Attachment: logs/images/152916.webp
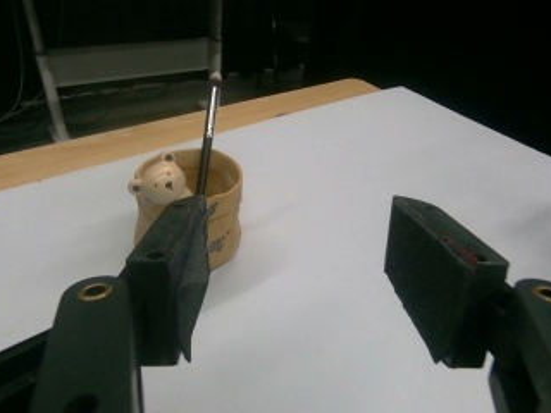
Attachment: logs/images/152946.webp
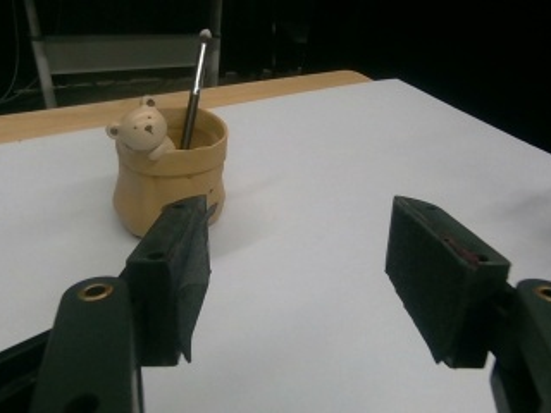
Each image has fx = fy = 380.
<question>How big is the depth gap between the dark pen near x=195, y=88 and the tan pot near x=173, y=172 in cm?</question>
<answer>4.1 cm</answer>
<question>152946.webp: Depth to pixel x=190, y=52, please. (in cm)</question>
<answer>176.8 cm</answer>
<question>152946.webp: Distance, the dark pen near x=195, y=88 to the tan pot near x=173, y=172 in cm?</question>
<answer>8.0 cm</answer>
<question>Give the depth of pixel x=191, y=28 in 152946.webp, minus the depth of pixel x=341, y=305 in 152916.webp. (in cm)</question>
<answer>141.5 cm</answer>
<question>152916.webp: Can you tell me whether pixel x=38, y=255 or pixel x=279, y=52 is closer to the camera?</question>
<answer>pixel x=38, y=255</answer>
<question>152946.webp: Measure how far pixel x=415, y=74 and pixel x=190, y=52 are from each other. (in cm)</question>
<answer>115.1 cm</answer>
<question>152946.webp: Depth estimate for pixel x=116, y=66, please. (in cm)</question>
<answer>160.2 cm</answer>
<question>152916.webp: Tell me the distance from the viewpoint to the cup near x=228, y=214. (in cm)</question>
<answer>27.4 cm</answer>
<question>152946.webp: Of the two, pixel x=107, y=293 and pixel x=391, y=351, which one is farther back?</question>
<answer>pixel x=391, y=351</answer>
